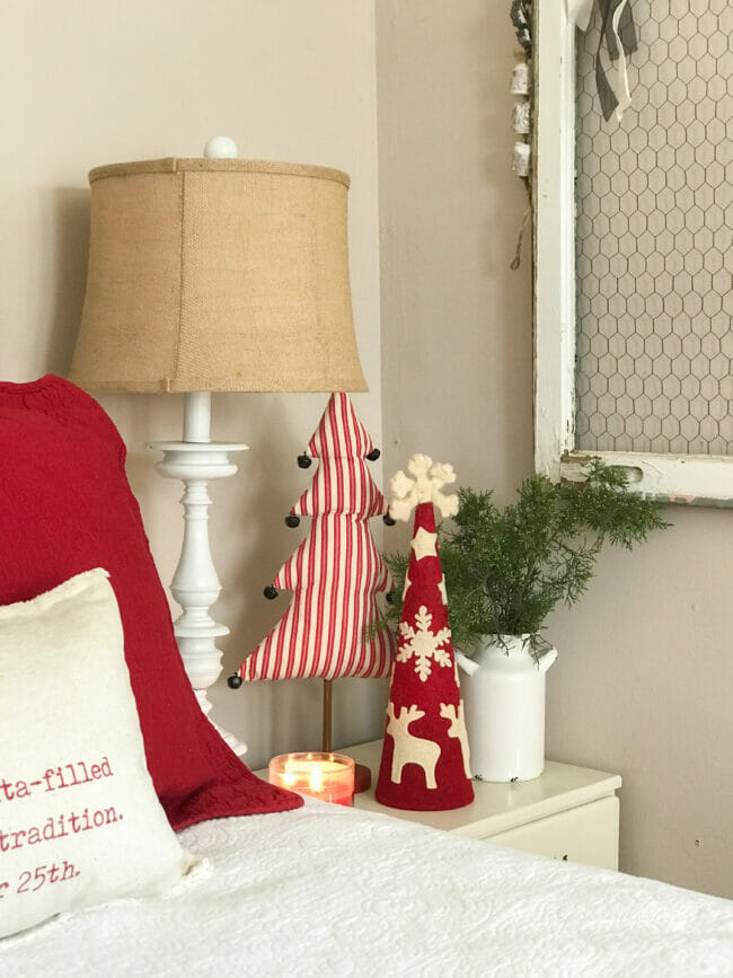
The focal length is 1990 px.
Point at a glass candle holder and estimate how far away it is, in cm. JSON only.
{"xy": [315, 775], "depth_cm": 225.3}
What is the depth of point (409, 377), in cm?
262.7
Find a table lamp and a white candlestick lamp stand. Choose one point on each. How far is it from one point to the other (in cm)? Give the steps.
Table lamp: pixel (213, 317), depth ≈ 210.5 cm
White candlestick lamp stand: pixel (194, 547), depth ≈ 222.8 cm
Difference in the image plane ≈ 24.9 cm
Depth difference = 222.8 - 210.5 = 12.3 cm
Straight-line distance = √(difference in the image plane² + depth difference²) = √(24.9² + 12.3²) = 27.8 cm
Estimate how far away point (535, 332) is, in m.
2.42
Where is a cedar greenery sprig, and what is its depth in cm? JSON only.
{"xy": [530, 552], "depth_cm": 232.4}
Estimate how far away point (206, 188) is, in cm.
210.1
